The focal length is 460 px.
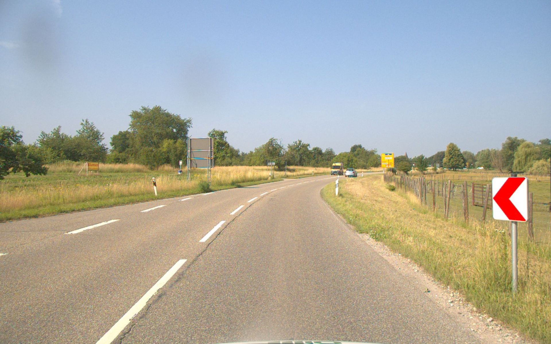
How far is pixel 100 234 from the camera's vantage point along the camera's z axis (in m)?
10.7

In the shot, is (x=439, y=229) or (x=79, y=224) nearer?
(x=79, y=224)

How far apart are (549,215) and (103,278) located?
2459 centimetres

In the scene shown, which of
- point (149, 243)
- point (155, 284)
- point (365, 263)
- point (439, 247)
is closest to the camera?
point (155, 284)

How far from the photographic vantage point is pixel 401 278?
6.72m

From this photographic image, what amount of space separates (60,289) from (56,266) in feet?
5.45

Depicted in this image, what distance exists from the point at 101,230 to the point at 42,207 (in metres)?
8.42

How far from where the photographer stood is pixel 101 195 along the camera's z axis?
915 inches

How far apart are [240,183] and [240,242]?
106 feet

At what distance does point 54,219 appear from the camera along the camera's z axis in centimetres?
1498

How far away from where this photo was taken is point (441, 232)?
13.1 metres

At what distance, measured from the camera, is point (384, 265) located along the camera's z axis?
25.0 feet

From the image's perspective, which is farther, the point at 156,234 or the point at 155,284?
the point at 156,234

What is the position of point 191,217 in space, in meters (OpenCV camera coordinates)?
(-2.78, 1.46, 14.60)

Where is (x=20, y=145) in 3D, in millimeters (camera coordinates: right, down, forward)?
(-16512, -1465, 29473)

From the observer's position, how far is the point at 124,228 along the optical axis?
1190 centimetres

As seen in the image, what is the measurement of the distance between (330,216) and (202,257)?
7.84 meters

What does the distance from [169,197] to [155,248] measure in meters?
16.7

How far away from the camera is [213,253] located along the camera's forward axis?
8.44 metres

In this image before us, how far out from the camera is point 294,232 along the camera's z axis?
11.3m

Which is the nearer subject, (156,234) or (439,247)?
(439,247)

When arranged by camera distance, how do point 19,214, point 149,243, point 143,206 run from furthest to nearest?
point 143,206, point 19,214, point 149,243

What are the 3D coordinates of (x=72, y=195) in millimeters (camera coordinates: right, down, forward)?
(-9380, 1134, 20966)
